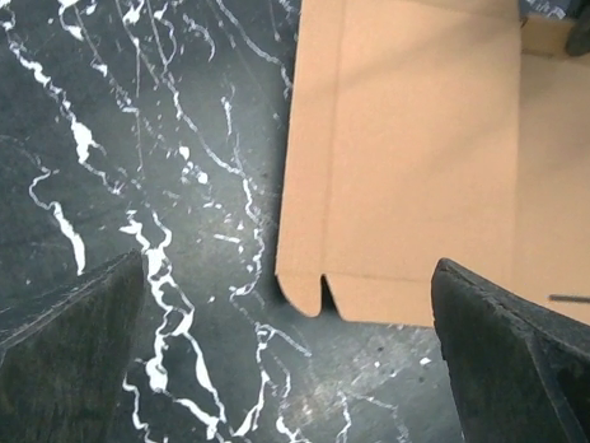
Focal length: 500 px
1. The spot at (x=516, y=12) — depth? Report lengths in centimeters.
36.3 centimeters
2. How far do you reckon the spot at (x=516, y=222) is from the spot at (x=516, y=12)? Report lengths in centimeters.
15.5 centimeters
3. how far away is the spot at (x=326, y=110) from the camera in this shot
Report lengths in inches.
13.3 inches
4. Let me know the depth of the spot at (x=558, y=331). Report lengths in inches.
3.5 inches
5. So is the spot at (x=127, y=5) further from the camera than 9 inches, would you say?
yes
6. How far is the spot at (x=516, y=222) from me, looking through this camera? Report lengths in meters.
0.369 meters
